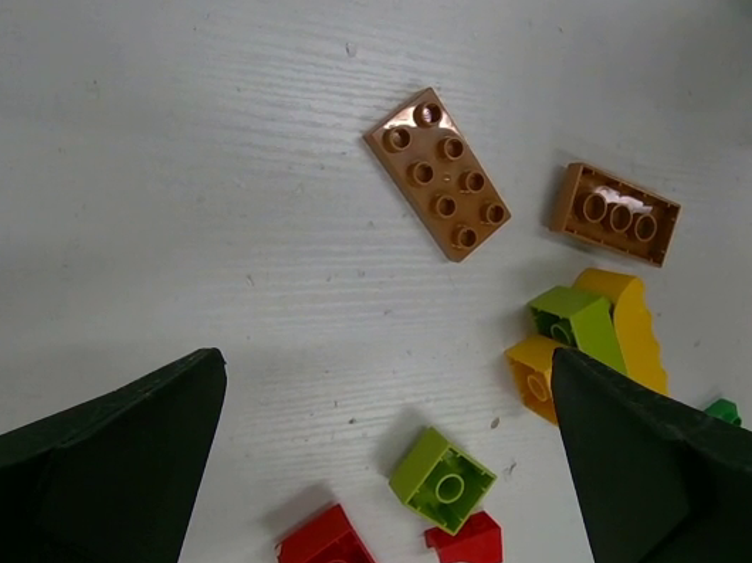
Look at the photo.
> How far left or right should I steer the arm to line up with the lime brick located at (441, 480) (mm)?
That's 21mm right.
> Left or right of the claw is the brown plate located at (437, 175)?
Right.
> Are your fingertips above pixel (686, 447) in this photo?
Yes.
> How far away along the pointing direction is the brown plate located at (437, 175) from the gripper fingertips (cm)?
Looks like 9.4cm.
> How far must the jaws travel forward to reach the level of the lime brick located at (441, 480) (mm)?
The lime brick located at (441, 480): 5mm.
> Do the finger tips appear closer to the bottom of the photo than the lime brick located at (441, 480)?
No.
